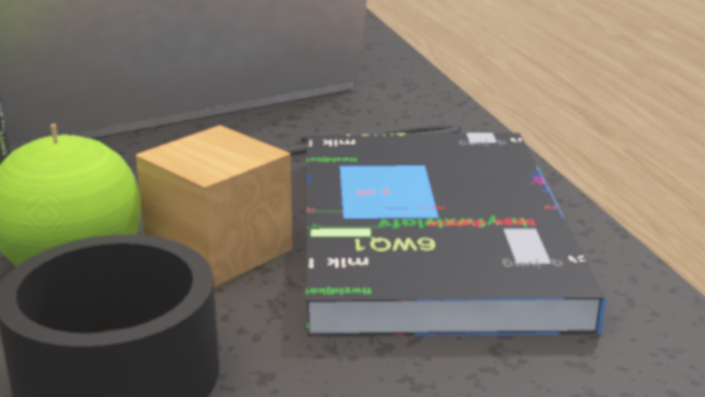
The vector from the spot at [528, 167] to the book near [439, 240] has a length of 0.114m.
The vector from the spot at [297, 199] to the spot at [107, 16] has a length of 0.182m.
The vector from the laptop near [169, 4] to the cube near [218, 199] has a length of 0.223m.
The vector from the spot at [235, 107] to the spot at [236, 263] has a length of 0.246m.
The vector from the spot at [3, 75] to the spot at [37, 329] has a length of 0.297m.
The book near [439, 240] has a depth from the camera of 0.510m.
